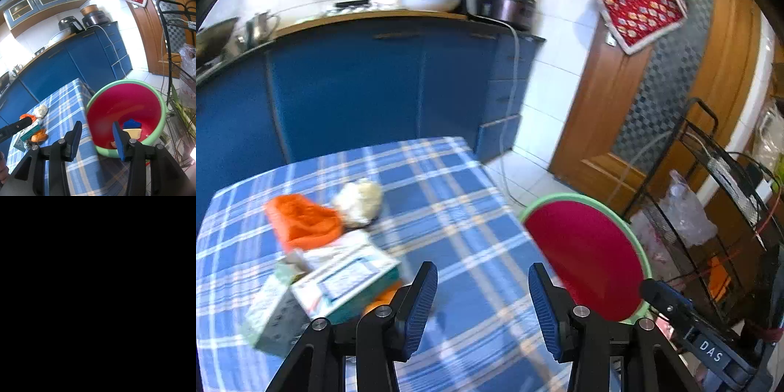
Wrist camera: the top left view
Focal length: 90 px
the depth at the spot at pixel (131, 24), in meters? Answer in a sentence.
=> The depth of the spot at pixel (131, 24) is 0.788 m.
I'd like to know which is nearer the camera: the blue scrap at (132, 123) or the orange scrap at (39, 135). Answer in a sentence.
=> The blue scrap at (132, 123) and the orange scrap at (39, 135) differ in depth, and the closer of them is the orange scrap.
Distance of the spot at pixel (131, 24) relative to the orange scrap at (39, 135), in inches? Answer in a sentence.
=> Going straight from the orange scrap at (39, 135) to the spot at pixel (131, 24) covers 50.1 in.
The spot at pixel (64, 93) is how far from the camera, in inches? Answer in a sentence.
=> The spot at pixel (64, 93) appears at a camera distance of 16.0 in.
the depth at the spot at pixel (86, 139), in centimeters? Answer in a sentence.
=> Relative to the camera, the spot at pixel (86, 139) sits at a depth of 18.5 cm.
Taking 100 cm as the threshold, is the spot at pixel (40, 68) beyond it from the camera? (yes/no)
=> No
